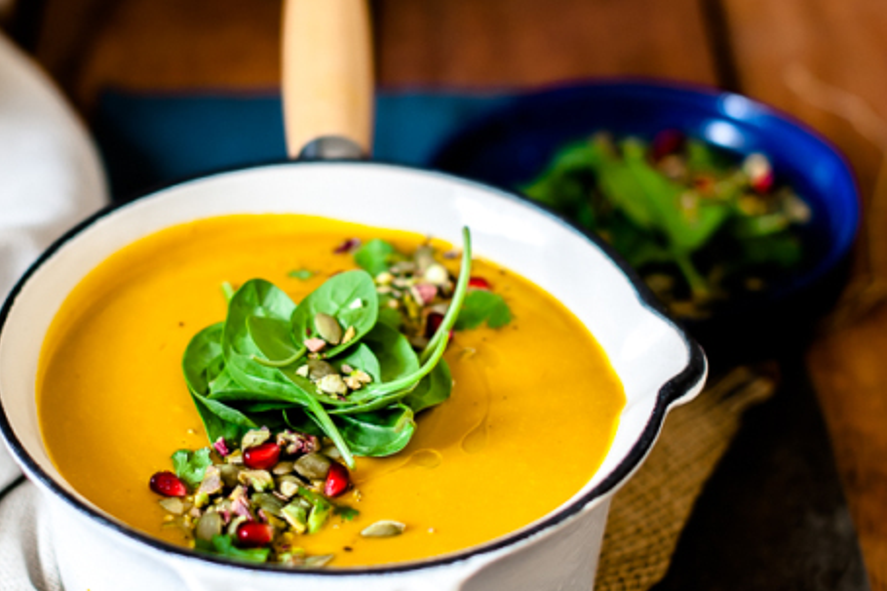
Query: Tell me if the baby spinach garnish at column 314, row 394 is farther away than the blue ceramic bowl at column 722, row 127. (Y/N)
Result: N
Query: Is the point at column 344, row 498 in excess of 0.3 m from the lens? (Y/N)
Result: Y
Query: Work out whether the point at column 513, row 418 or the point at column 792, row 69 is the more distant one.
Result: the point at column 792, row 69
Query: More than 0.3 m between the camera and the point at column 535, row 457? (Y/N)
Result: Y
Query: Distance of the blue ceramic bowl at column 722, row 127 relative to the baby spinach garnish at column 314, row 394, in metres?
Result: 0.336 m
